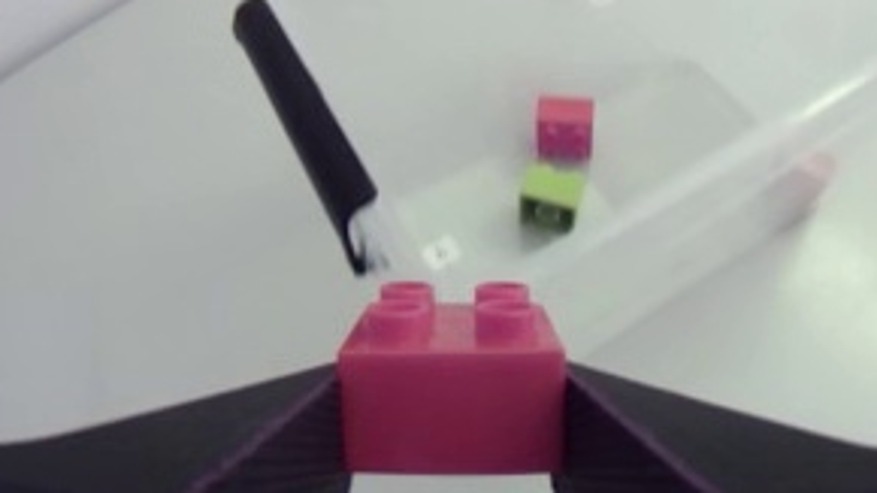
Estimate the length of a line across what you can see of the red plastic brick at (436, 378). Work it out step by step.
True span ~ 3.1 cm
Edge pixels: (340, 378), (564, 378)
Apparent span = 564 - 340 = 224 px
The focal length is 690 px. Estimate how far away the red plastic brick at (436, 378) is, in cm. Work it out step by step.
Distance = focal length * true span / apparent span = 690 * 3.1 / 224 = 9.5 cm
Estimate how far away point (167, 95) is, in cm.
46.8
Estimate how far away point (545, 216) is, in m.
0.355
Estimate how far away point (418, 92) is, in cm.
43.9
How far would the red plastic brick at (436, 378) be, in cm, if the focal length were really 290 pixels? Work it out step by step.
Distance = focal length * true span / apparent span = 290 * 3.1 / 224 = 4.0 cm
